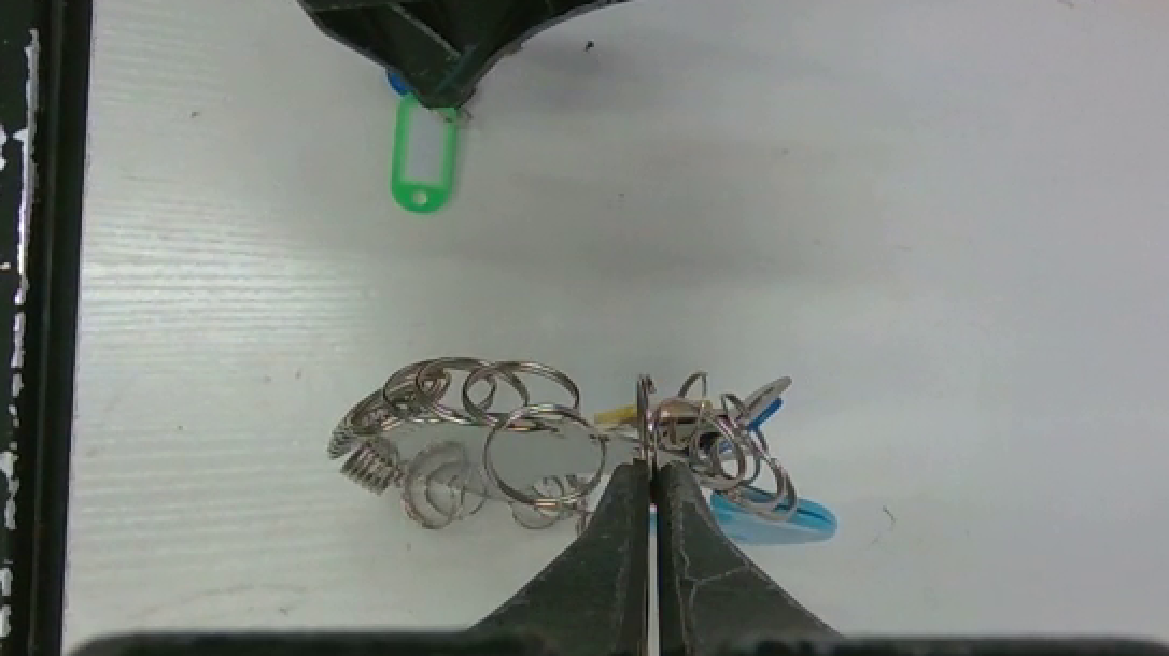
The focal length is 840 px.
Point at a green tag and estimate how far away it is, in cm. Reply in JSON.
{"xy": [420, 134], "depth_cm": 32.0}
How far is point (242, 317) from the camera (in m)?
0.292
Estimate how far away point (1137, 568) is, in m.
0.403
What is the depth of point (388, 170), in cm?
31.6
